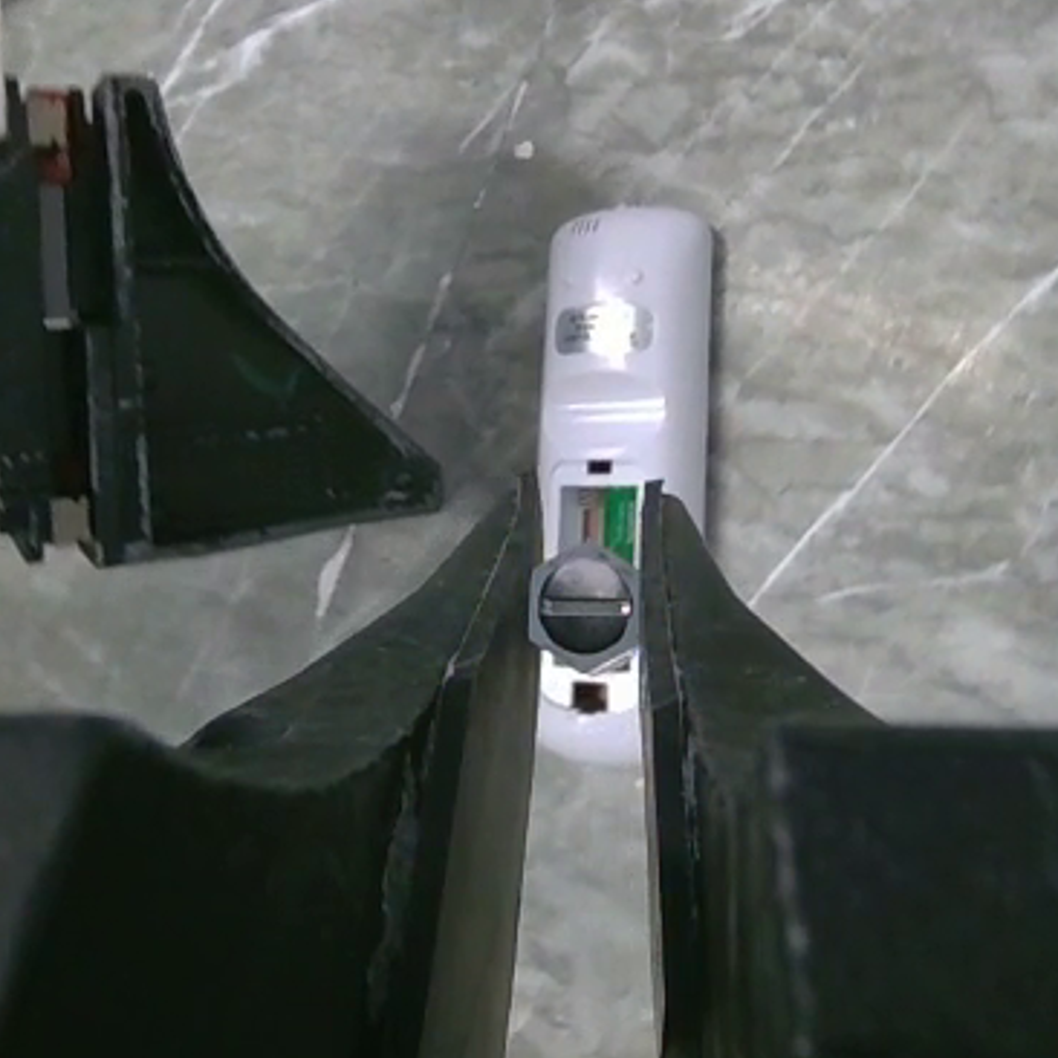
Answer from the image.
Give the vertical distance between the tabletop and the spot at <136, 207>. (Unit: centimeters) 11.5
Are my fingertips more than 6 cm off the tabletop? yes
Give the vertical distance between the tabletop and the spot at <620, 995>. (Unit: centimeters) 0.0
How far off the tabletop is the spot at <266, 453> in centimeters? 7.7
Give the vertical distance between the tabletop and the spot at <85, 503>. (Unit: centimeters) 11.7
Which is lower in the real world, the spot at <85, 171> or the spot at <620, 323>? spot at <620, 323>
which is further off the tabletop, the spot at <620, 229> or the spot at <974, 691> spot at <620, 229>
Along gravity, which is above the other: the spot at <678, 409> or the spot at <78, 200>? spot at <78, 200>
